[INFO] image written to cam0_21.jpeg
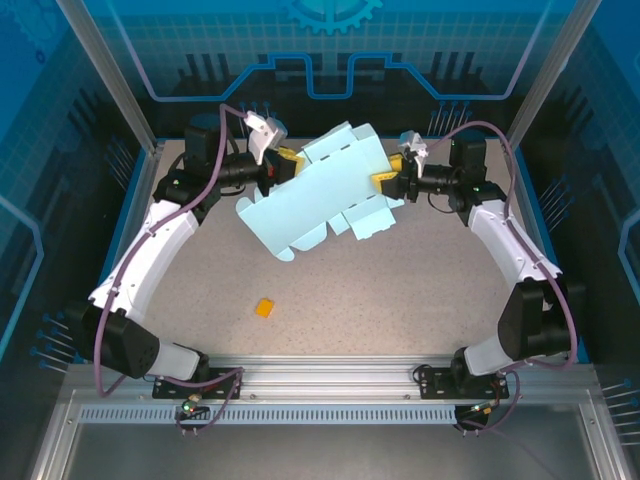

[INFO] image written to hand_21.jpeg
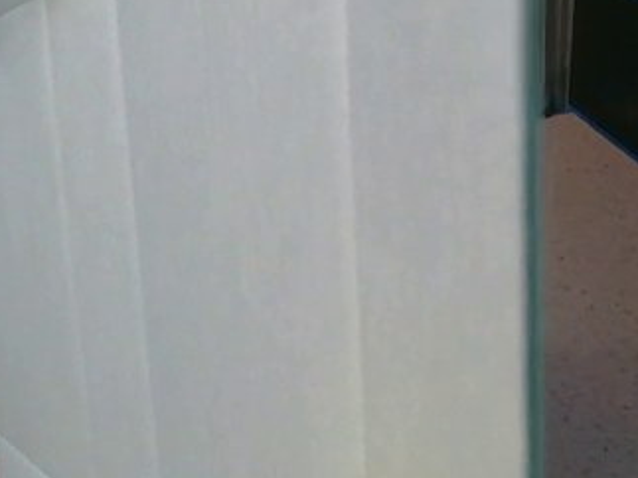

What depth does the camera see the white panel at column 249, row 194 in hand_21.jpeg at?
That's 0.118 m.
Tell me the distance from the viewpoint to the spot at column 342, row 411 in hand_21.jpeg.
0.097 m, roughly.
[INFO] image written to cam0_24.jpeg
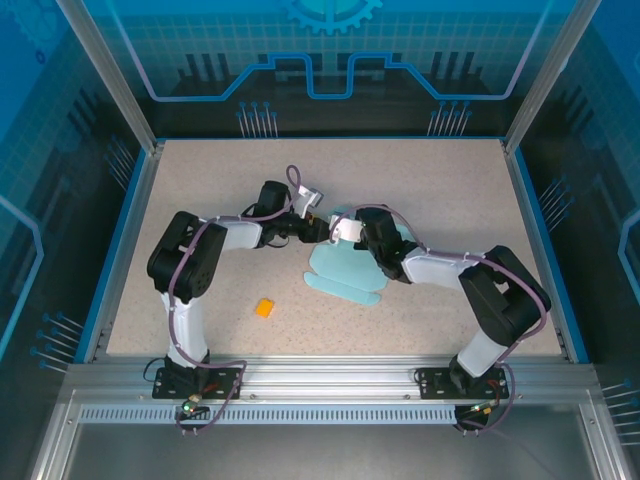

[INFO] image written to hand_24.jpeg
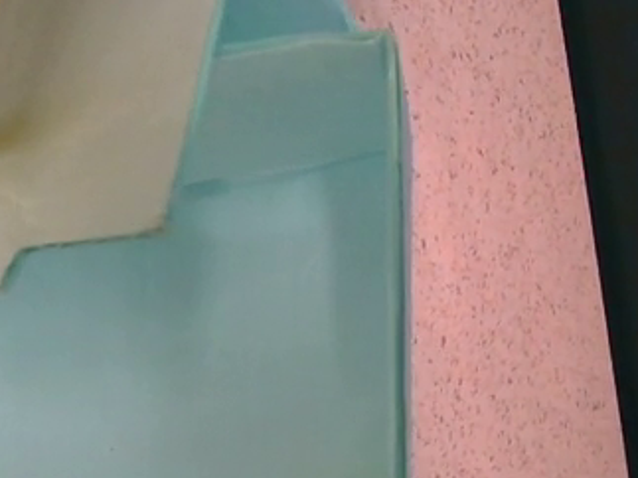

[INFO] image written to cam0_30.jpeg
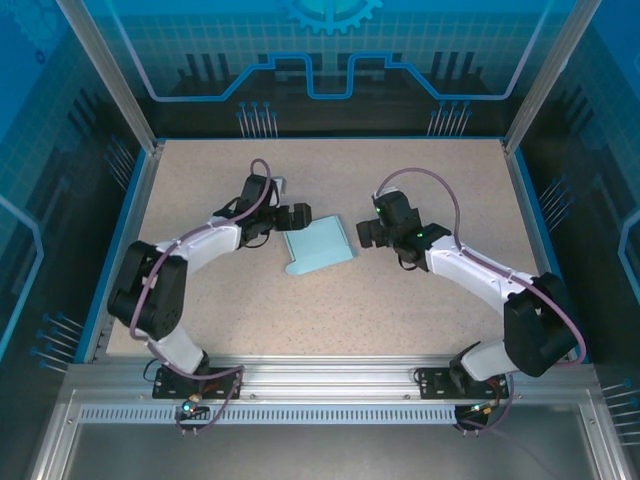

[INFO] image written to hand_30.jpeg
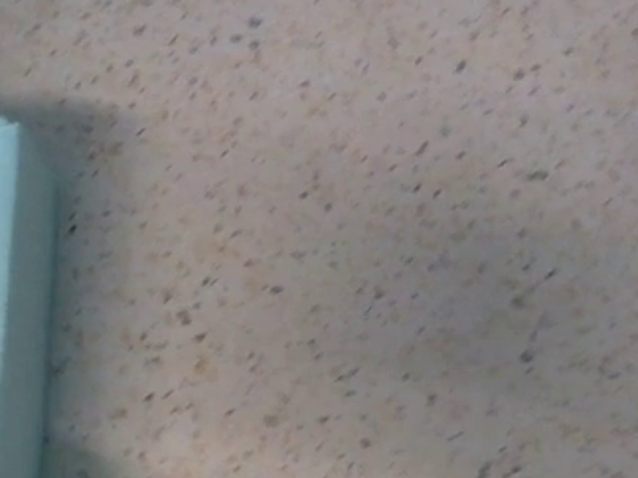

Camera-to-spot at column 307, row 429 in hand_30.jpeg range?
It's about 0.220 m away.
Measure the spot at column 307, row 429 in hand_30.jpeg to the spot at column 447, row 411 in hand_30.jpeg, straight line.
They're about 0.041 m apart.
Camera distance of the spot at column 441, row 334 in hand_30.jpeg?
It's about 0.230 m away.
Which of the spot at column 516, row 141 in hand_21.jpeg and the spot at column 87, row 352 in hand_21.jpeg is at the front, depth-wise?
It's the spot at column 516, row 141 in hand_21.jpeg.
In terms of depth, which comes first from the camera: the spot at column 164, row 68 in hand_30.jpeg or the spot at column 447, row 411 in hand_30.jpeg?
It looks like the spot at column 447, row 411 in hand_30.jpeg is nearer.
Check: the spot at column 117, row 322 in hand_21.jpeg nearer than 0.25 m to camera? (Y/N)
Y.
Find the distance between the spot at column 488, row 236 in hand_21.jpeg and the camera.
I'd say 0.066 m.
